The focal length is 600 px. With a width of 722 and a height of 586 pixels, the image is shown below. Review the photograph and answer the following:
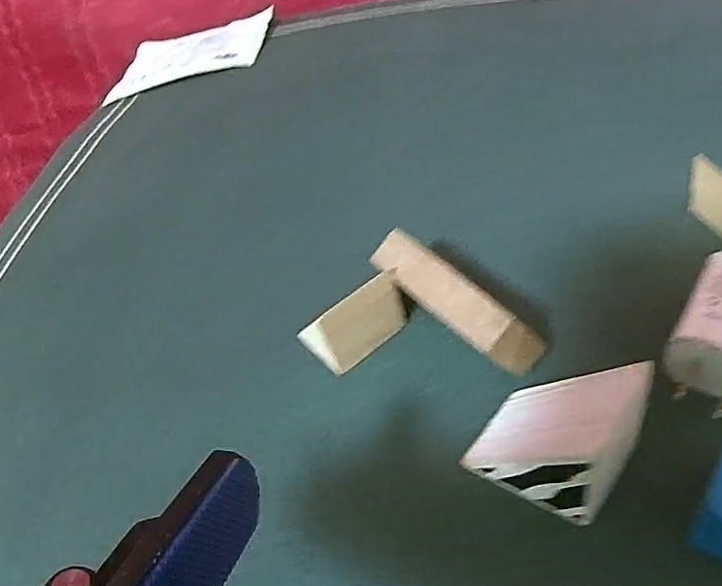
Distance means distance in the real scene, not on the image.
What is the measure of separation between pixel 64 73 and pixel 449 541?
66.3 centimetres

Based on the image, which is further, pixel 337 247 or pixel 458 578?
pixel 337 247

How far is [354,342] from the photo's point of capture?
0.20m

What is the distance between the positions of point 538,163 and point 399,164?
6.7cm

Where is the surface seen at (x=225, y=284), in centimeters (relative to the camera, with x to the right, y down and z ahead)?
(-5.9, -0.3, 25.4)

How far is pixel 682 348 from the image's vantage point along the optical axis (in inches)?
5.99

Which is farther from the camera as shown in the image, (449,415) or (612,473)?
(449,415)

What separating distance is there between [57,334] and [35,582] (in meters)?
0.12

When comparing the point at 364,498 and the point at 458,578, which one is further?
the point at 364,498

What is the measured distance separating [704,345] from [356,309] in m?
0.11

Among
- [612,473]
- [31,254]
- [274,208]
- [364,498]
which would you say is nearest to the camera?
[612,473]

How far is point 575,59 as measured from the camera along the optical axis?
33.4 cm

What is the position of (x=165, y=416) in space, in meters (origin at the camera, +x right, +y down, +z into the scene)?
(-0.073, 0.044, 0.209)

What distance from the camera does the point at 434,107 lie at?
1.058 ft

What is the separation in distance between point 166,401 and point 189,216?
0.391 ft

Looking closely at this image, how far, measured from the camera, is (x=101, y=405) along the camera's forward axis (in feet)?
0.73

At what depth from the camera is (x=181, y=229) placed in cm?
29.5

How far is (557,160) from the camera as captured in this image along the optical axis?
260mm

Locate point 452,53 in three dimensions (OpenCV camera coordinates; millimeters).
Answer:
(56, -159, 374)

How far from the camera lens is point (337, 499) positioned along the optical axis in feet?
0.55

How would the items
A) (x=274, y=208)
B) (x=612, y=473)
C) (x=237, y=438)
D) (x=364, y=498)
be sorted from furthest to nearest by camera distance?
1. (x=274, y=208)
2. (x=237, y=438)
3. (x=364, y=498)
4. (x=612, y=473)

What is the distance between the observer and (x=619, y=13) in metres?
0.38

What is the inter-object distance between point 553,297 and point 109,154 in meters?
0.33
